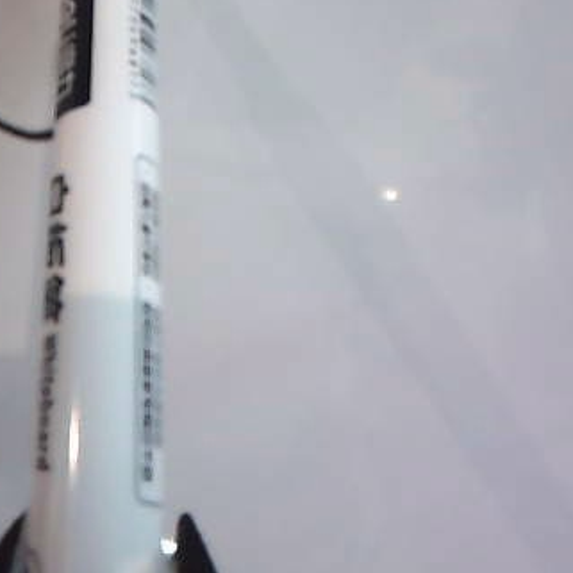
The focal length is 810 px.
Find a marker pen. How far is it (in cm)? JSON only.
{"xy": [104, 236], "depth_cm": 9.6}
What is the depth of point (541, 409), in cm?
19.6
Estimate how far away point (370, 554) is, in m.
0.234
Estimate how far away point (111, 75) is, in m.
0.106
